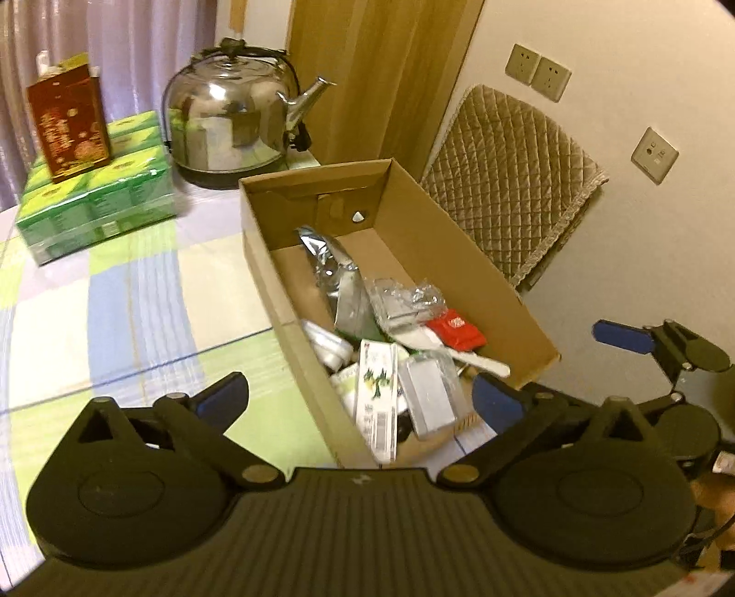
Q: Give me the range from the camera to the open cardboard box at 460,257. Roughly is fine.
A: roughly 387 millimetres
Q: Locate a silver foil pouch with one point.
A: 340,276
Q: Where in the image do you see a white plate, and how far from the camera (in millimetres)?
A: I don't see the white plate anywhere in the frame.
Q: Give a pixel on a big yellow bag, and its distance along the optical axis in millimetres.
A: I can't tell, because I don't see any big yellow bag.
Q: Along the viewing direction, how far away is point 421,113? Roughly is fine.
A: roughly 778 millimetres
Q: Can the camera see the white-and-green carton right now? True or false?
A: true
